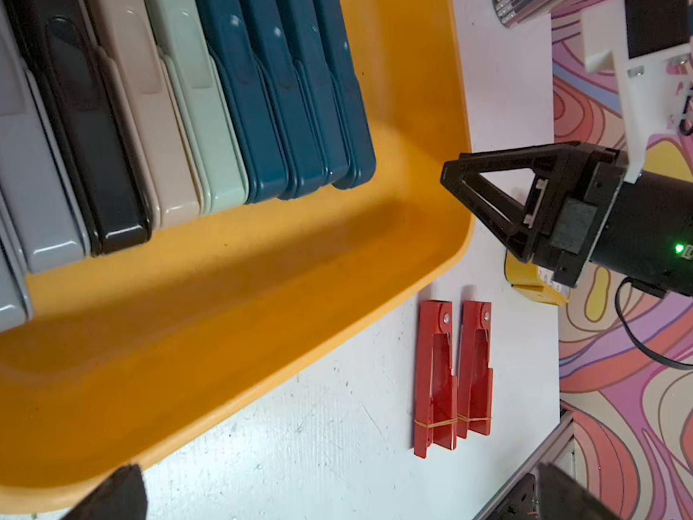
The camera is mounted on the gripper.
What's the camera's distance to point 74,78?
Options: 12.0 inches | 6.5 inches
6.5 inches
Work out how much farther point 449,53 lies from the camera than point 103,65 does.
Options: 2.9 inches | 5.5 inches
5.5 inches
please estimate depth for point 315,130
Options: 10.2 inches | 36.0 inches | 19.1 inches
10.2 inches
Please estimate how far point 443,12 lies from point 354,100.
Options: 4.1 inches | 2.0 inches
4.1 inches
How far is point 74,78 from point 449,53?
Options: 5.7 inches | 10.2 inches
10.2 inches
point 443,12 further than 30 inches from cam
Options: No | Yes
No
Is the camera more than 21 inches away from point 354,100?
Options: No | Yes
No
For this image, determine the depth of point 431,8.
Options: 26.2 inches | 12.4 inches
12.4 inches
